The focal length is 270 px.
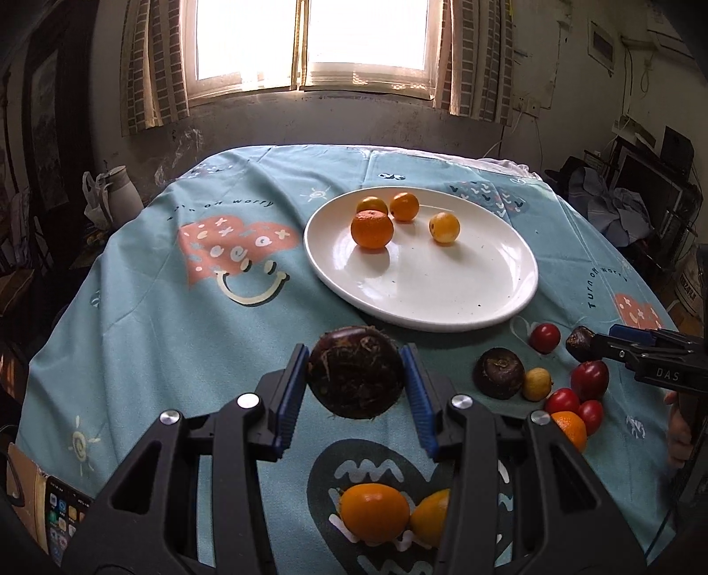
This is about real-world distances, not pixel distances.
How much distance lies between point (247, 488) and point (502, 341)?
23.4 centimetres

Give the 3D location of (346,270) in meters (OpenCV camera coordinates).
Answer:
(-0.008, -0.010, 0.270)

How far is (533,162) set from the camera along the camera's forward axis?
106.6 cm

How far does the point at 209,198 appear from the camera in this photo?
1.272 ft

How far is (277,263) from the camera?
259 millimetres

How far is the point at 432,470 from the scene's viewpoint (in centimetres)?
13.8

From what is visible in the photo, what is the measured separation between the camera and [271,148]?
60.1 cm

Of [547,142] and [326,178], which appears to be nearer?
[326,178]

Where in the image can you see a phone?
[61, 518]

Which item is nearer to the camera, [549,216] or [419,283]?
[419,283]

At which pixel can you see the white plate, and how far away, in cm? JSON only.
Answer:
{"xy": [442, 304], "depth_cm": 24.2}

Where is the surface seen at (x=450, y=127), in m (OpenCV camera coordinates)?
(0.420, -0.669, 1.003)

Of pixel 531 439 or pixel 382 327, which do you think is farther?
pixel 382 327

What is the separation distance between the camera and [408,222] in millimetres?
352

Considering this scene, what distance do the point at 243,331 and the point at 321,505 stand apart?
5.78 inches

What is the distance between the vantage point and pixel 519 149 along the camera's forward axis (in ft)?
3.370

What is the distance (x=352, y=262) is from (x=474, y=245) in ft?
0.526

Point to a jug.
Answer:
(121, 194)

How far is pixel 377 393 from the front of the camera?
3.97 inches

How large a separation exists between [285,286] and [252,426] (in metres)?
0.185

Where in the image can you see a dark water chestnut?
[355, 373]
